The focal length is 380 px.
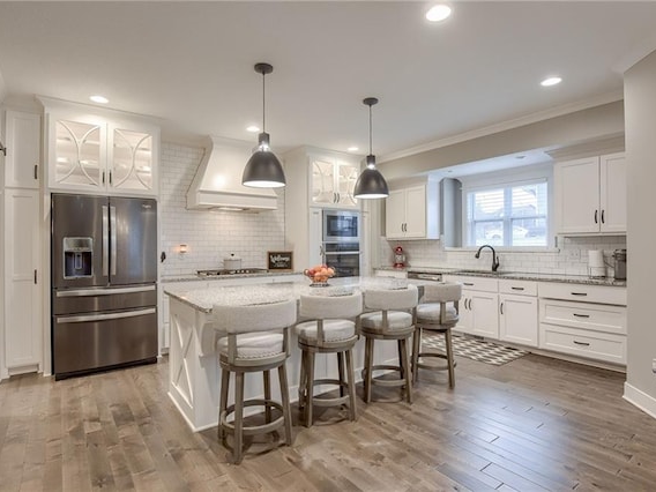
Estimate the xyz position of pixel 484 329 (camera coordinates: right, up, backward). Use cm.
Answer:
(202, -108, -496)

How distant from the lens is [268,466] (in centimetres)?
223

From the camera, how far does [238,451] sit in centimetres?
226

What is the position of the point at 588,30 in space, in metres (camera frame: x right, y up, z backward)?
(1.77, 1.47, -2.61)

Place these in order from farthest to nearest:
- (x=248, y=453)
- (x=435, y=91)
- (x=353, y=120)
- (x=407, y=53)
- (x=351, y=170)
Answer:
(x=351, y=170) → (x=353, y=120) → (x=435, y=91) → (x=407, y=53) → (x=248, y=453)

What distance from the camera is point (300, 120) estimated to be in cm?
440

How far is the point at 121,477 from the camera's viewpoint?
213 centimetres

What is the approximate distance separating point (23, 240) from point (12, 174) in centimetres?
65

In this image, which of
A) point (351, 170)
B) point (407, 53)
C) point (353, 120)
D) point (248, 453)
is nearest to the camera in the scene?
point (248, 453)

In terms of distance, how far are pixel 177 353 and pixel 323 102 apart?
271 centimetres

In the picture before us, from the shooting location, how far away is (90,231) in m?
3.89

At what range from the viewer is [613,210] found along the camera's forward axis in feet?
13.1

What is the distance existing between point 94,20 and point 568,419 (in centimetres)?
422

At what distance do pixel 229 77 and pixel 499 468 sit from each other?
11.3 feet

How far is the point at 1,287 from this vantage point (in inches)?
146

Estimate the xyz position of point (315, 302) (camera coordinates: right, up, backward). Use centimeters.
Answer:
(-8, -38, -258)

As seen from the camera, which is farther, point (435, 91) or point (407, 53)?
point (435, 91)

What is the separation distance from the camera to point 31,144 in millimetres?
3859

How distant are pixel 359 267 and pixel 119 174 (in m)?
3.56

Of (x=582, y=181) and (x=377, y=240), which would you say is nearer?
(x=582, y=181)

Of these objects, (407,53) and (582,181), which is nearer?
(407,53)

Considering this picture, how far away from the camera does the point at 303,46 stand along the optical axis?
9.09 feet

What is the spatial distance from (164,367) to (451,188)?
15.9 ft
